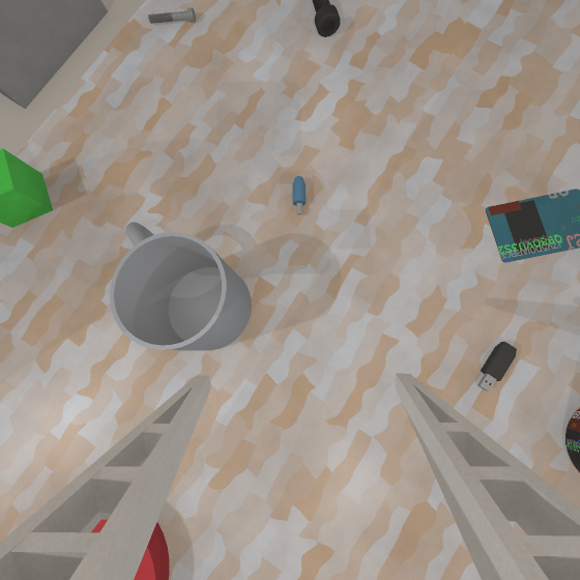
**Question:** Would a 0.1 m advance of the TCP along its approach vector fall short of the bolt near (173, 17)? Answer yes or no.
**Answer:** yes

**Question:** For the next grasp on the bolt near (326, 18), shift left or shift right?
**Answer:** Confirmed: right.

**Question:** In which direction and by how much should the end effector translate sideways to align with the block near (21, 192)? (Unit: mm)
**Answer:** Best guess: 255 mm left.

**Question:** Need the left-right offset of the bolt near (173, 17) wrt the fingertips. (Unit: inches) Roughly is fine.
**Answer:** Roughly 6 in left.

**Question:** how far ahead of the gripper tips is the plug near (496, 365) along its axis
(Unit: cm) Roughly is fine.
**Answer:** About 15 cm, forward only.

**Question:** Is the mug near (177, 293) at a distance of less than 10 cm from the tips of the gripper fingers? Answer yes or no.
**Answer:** no

